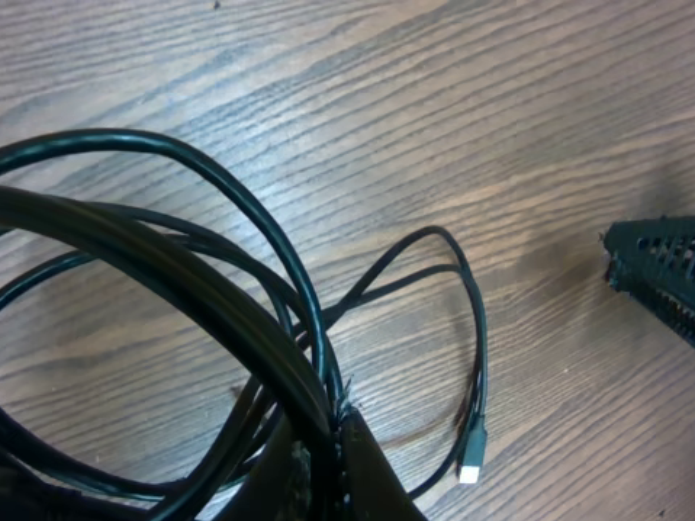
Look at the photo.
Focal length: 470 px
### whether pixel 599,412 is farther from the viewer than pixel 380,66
Yes

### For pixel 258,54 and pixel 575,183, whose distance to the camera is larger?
Pixel 575,183

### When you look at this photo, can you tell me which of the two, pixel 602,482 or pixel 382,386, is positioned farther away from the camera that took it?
Pixel 602,482

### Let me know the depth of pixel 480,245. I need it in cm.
30.7 cm

